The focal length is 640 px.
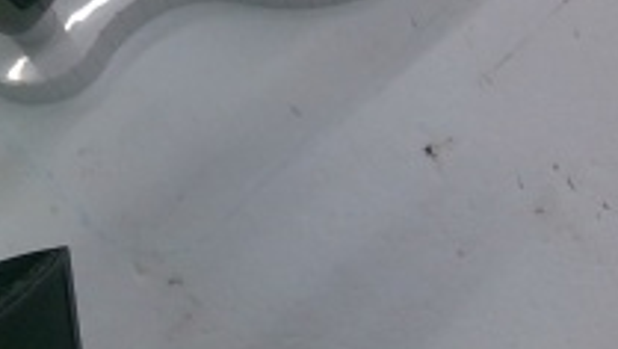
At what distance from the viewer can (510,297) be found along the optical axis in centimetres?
24.5

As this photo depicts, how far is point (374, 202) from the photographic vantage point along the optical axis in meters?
0.257

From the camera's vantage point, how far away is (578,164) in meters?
0.264

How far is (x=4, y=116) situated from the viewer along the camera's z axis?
26.7cm

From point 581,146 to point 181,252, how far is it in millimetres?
169

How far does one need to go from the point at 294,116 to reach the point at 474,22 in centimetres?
9.0

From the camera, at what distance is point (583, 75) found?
10.90 inches

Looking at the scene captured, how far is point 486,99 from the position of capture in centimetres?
27.3

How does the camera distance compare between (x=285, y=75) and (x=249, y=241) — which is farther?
(x=285, y=75)

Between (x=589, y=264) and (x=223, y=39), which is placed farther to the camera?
(x=223, y=39)

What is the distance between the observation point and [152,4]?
10.89 inches

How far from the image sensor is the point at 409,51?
0.279m

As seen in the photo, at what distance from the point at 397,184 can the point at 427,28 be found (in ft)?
0.238

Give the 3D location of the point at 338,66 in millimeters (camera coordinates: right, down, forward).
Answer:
(13, -45, 277)

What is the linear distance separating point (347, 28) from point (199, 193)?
0.096m

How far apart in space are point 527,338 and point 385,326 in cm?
5.5

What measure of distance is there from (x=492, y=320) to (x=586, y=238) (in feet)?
0.172

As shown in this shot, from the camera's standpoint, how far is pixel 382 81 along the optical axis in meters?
0.275

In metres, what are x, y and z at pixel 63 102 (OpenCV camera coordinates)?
(-0.101, -0.029, 0.270)

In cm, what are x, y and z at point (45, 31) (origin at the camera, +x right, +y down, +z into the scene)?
(-10.4, -5.6, 26.2)
